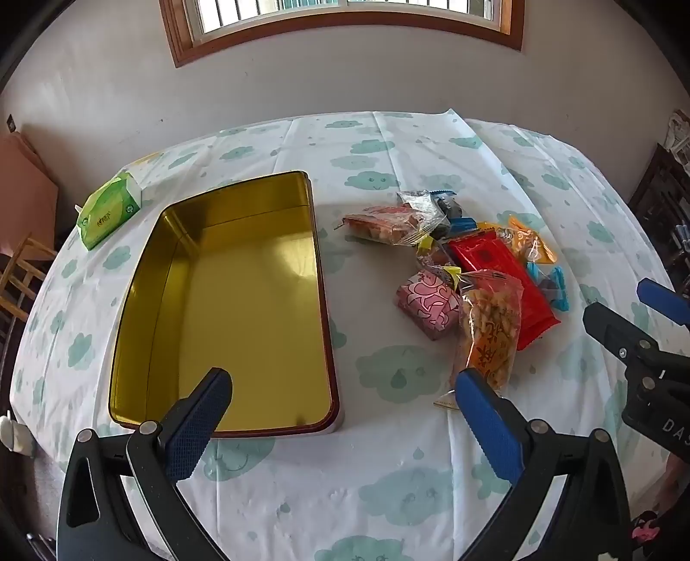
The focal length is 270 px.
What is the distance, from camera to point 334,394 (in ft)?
0.436

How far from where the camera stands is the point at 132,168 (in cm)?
48.8

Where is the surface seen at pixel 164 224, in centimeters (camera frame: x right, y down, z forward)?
(-20.6, -8.0, 24.9)

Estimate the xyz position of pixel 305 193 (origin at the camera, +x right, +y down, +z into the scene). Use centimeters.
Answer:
(-4.0, -10.5, 26.5)

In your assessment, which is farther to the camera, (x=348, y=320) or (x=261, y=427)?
(x=348, y=320)

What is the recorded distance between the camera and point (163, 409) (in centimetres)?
17.5

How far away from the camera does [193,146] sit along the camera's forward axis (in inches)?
18.19

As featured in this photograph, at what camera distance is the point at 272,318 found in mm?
218

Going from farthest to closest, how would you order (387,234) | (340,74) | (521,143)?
(340,74)
(521,143)
(387,234)

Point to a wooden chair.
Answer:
(21, 276)

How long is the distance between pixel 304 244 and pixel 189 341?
0.482 ft

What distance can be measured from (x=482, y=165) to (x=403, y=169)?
0.441 ft

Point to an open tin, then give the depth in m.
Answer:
[242,302], 0.229 m

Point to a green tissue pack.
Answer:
(110, 209)

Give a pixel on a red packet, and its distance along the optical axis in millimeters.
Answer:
(533,309), 173 millimeters

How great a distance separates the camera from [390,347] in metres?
0.198

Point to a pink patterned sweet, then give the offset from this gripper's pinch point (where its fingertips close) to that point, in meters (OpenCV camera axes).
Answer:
(428, 304), offset (0.062, -0.027, 0.056)

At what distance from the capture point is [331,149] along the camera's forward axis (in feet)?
1.211

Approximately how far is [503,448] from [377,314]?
15.7 cm

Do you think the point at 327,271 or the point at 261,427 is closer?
the point at 261,427

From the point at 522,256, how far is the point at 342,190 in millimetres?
216

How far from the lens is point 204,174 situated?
36.9 cm
